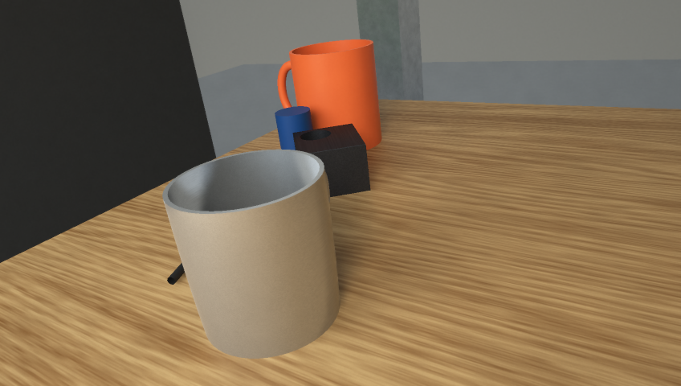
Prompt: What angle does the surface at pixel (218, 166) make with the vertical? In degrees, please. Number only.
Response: 0

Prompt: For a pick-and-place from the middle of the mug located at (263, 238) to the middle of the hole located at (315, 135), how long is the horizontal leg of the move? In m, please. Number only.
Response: 0.206

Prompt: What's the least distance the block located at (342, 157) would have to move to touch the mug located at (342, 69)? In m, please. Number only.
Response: 0.033

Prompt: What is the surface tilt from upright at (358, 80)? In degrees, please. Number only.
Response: 0

